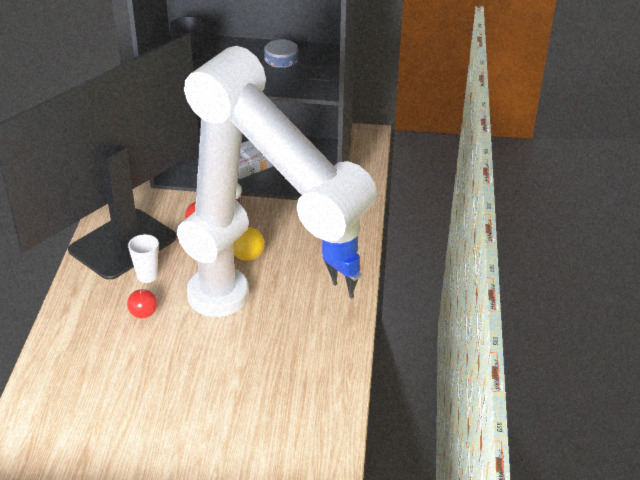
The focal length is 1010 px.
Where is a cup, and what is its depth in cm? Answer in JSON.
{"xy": [145, 257], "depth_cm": 224.7}
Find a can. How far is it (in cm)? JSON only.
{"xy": [281, 53], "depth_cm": 244.4}
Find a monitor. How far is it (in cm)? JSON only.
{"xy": [100, 155], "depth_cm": 221.3}
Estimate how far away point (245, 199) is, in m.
2.55
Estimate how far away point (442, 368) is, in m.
2.90
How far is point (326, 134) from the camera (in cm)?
273.4
